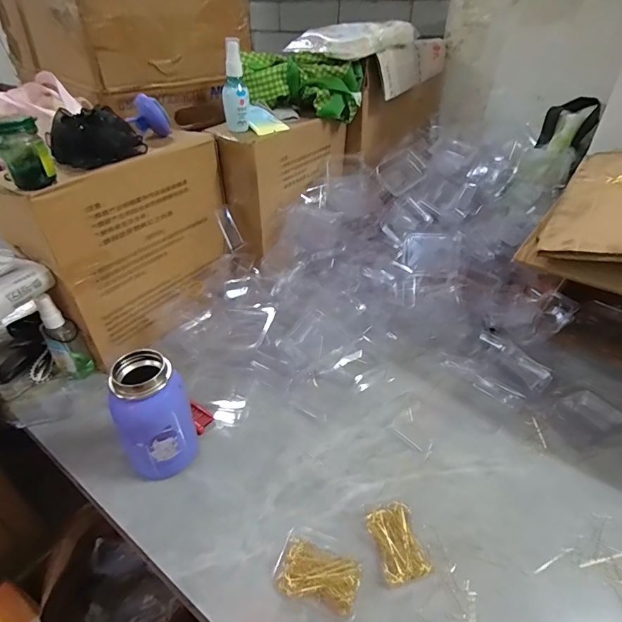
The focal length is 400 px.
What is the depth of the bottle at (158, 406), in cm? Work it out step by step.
Opposite edges: (131, 351), (174, 475)
Actual size ≈ 14.3 cm
Apparent size = sqrt((174 - 131)^2 + (475 - 351)^2) = 131 px
Depth = focal length * actual size / apparent size = 400 * 14.3 / 131 = 43.7 cm
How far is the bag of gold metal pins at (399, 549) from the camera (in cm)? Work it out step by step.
Opposite edges: (381, 507), (411, 581)
Actual size ≈ 7.9 cm
Apparent size = sqrt((411 - 381)^2 + (581 - 507)^2) = 80 px
Depth = focal length * actual size / apparent size = 400 * 7.9 / 80 = 39.5 cm
